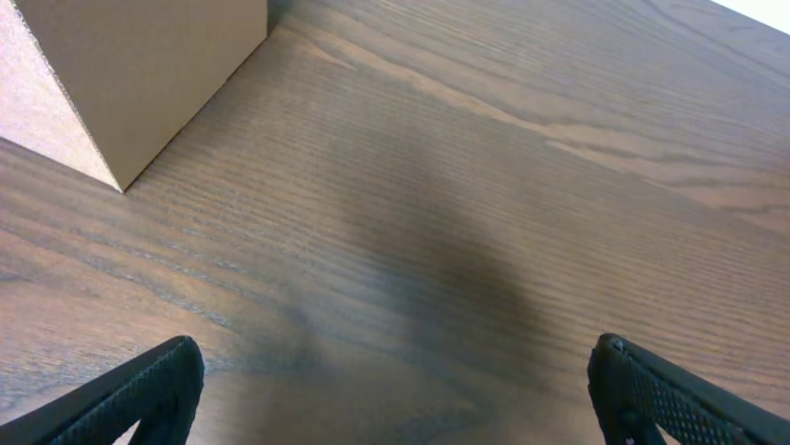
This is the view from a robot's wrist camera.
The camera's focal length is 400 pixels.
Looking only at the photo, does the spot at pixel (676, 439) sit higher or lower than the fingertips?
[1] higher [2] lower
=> [2]
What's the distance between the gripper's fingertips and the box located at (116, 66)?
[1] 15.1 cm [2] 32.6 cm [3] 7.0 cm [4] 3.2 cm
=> [1]
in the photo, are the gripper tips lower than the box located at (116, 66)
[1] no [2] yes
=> [2]
